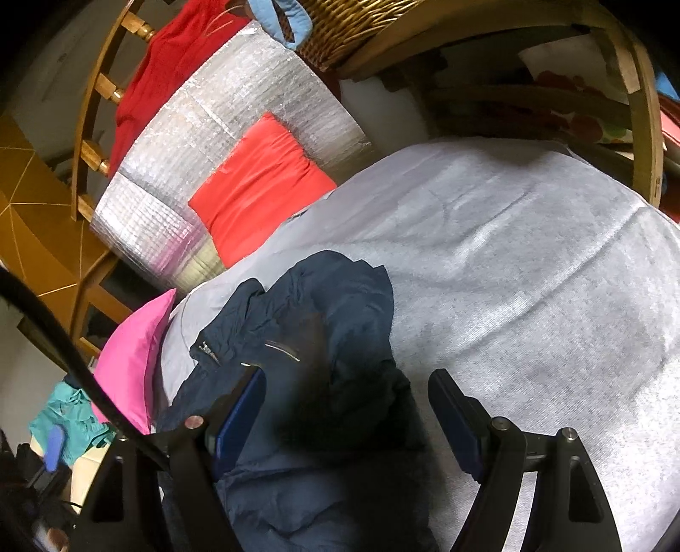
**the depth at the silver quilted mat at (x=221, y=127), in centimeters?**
The camera is 62.3 centimeters from the silver quilted mat at (x=221, y=127).

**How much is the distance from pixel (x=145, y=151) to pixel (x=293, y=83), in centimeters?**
Roughly 53.5 centimeters.

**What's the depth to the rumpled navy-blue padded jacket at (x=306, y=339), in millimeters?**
Roughly 236 millimeters from the viewpoint.

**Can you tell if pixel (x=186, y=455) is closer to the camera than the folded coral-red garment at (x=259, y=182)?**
yes

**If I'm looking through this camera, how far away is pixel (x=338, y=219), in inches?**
16.6 inches or so.

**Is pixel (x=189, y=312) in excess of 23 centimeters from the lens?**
yes

